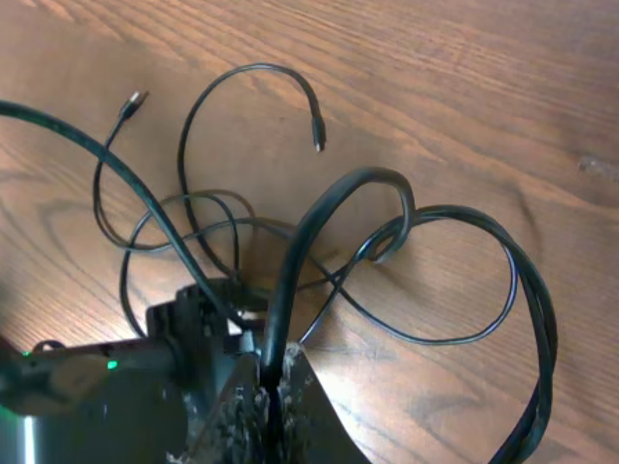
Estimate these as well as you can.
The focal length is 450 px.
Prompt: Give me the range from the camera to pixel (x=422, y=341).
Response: Estimated at 41.5 cm.

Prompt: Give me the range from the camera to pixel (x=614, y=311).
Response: Estimated at 39.8 cm.

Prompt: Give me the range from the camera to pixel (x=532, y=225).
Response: Estimated at 41.3 cm.

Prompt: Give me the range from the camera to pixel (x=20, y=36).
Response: Estimated at 50.8 cm.

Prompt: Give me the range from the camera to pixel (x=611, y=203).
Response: Estimated at 40.6 cm.

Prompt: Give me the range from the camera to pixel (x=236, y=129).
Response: Estimated at 45.9 cm.

